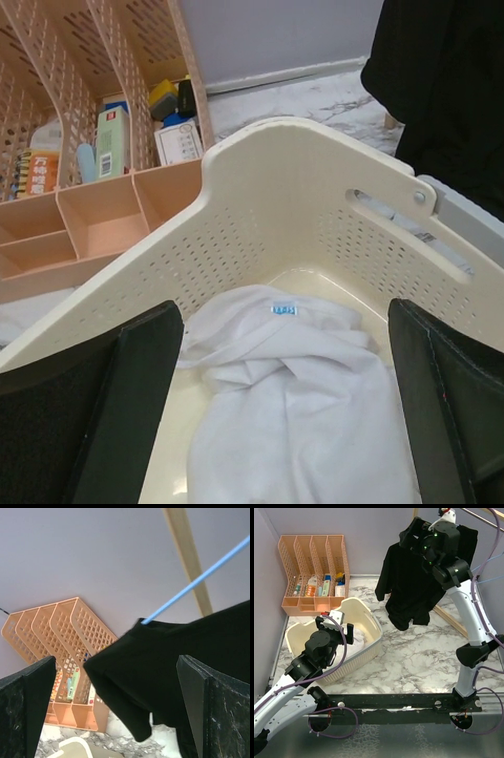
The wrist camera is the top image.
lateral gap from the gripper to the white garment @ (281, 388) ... Left: 0.5 inches.
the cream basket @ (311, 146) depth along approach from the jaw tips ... 7.1 inches.
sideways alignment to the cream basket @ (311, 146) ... Right: 0.6 inches.
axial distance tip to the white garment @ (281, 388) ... 2.2 inches.
